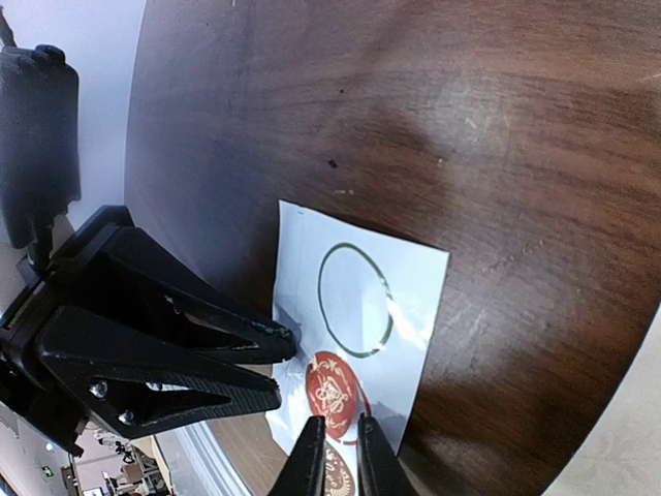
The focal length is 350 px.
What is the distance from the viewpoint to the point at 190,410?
10.9 cm

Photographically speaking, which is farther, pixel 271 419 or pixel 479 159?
pixel 271 419

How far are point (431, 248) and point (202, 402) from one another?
9.3 cm

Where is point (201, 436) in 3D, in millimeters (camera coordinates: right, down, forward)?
(-117, 166, 260)

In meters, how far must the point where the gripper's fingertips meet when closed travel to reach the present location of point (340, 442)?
0.022

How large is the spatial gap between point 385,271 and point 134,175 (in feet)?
1.262

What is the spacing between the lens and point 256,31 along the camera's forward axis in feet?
0.418

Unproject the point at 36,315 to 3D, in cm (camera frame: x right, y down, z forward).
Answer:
(-9.9, 2.3, 8.5)

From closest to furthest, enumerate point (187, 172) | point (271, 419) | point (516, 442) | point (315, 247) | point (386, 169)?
1. point (516, 442)
2. point (386, 169)
3. point (315, 247)
4. point (271, 419)
5. point (187, 172)

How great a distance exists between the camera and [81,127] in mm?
404

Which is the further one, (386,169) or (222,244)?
(222,244)

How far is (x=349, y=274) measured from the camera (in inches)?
3.88

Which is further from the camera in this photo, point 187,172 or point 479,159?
point 187,172

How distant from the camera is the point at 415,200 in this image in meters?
0.079

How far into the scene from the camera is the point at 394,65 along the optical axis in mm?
79

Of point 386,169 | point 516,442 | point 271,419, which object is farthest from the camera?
point 271,419

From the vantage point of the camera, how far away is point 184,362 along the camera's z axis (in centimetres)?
9.5

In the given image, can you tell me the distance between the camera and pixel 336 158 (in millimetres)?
98

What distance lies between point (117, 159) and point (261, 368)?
0.466 m

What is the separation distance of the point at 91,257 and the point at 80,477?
386.9cm

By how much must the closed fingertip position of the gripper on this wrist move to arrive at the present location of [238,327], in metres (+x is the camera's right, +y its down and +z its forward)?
(-0.036, -0.026, 0.024)

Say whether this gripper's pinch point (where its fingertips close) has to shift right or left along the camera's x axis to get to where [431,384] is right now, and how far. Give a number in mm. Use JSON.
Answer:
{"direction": "right", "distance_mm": 22}

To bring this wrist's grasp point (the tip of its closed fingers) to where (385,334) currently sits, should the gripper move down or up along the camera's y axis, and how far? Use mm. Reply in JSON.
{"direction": "up", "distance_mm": 31}

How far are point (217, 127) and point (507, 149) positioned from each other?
0.467 feet

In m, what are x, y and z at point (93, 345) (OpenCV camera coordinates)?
(-0.073, 0.030, 0.086)

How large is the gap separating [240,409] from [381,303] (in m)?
0.062

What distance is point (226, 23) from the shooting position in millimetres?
151
